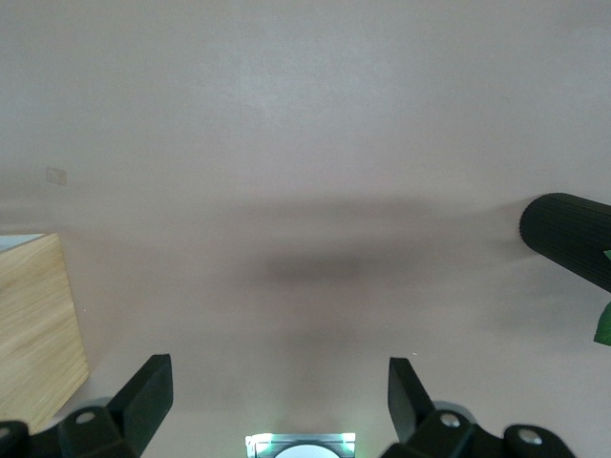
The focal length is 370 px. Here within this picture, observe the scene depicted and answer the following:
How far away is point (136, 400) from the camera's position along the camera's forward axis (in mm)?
118

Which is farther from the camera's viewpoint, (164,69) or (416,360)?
(416,360)

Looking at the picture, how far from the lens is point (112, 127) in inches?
20.39

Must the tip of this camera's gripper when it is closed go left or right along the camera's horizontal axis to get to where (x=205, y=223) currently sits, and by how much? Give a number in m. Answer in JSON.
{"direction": "left", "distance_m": 0.142}

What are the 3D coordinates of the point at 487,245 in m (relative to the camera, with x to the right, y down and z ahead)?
(0.271, 0.023, 0.556)

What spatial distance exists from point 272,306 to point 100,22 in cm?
46.4

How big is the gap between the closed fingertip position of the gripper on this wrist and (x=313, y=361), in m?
0.475

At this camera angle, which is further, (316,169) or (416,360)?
(416,360)

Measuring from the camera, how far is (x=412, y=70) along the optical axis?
1.621ft

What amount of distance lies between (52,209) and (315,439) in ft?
1.901

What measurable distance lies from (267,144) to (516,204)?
0.374 meters

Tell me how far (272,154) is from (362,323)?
301 millimetres

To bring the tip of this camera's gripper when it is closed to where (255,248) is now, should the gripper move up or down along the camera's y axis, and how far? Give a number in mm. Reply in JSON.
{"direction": "up", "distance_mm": 32}

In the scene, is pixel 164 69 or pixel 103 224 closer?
pixel 164 69

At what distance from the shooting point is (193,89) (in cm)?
50.3

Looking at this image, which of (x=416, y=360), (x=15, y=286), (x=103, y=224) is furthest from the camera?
(x=416, y=360)

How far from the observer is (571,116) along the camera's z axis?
19.96 inches

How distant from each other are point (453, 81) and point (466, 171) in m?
0.124

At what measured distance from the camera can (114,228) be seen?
1.826 ft

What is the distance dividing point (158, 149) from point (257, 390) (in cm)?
42.3

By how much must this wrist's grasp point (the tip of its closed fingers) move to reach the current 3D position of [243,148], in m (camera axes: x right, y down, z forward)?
(-0.080, -0.176, 0.360)

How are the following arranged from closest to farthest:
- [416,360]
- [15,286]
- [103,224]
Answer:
[15,286], [103,224], [416,360]

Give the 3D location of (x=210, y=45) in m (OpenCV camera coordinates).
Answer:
(-0.130, -0.247, 0.489)

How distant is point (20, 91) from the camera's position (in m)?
0.507

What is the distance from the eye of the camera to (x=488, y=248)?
0.558 metres

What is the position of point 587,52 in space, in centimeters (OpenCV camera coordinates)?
(37.1, -23.6, 48.6)

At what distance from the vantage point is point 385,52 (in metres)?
0.489
